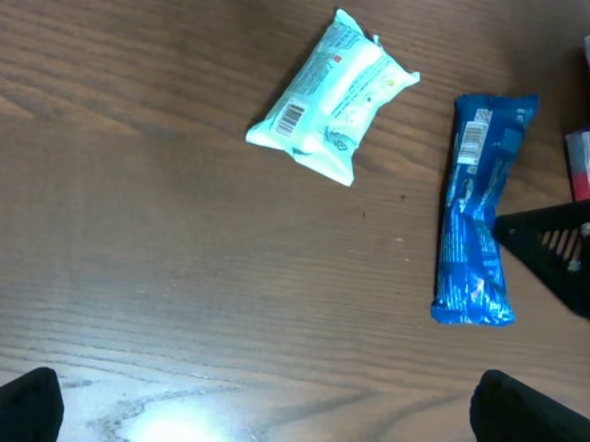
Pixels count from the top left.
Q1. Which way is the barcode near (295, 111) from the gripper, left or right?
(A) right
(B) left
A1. A

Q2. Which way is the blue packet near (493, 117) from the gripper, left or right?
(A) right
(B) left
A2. A

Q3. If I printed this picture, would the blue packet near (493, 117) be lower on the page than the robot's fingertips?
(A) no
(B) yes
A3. A

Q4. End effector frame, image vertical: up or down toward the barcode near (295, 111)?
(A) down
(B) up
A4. B

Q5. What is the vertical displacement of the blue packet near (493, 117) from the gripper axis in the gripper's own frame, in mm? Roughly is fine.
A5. Up 9 mm

